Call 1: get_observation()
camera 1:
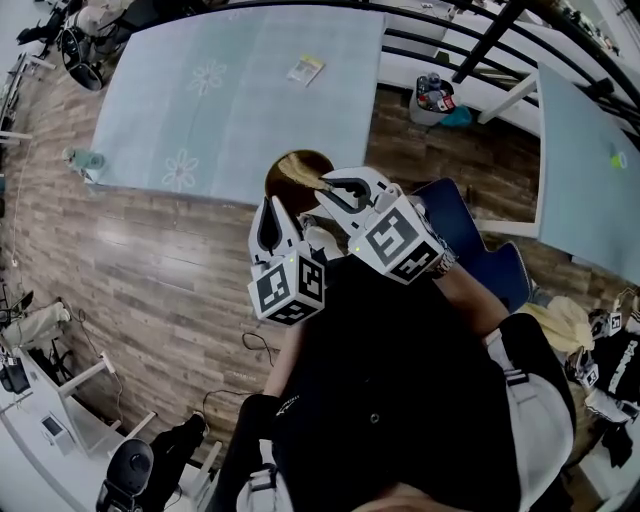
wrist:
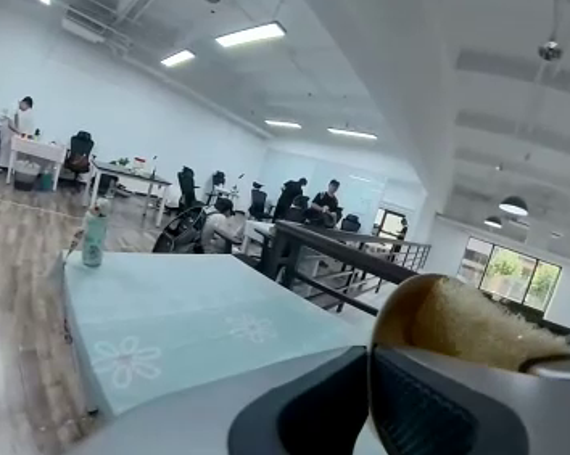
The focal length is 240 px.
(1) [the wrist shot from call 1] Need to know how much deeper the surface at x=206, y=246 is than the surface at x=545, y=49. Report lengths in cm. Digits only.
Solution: 170
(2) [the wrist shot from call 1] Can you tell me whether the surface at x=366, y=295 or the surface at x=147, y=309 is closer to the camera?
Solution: surface at x=147, y=309
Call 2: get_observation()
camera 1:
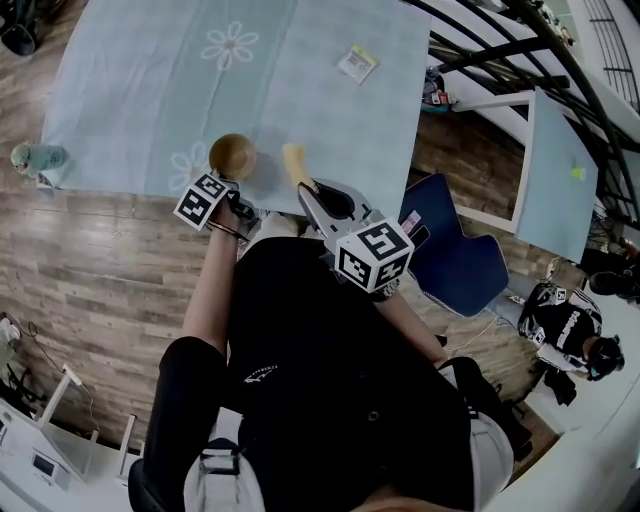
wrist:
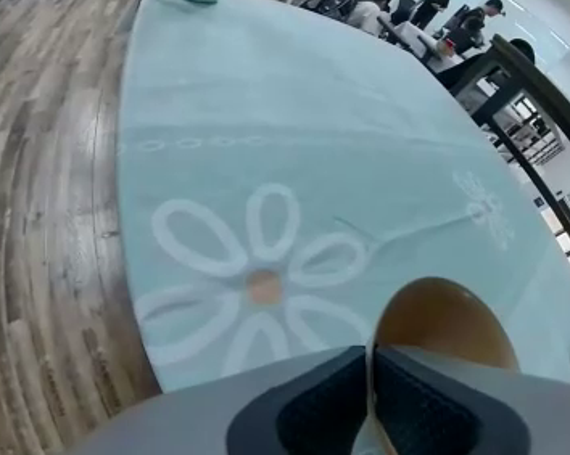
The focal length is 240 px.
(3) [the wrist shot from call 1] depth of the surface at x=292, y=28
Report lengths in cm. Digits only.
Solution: 320
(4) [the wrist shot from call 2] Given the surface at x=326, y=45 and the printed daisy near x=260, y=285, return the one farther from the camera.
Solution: surface at x=326, y=45
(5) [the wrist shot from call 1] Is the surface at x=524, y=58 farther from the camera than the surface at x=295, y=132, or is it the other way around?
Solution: surface at x=295, y=132
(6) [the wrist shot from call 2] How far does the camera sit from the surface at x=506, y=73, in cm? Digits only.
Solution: 50
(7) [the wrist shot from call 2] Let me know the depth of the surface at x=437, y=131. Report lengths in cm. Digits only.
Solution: 37
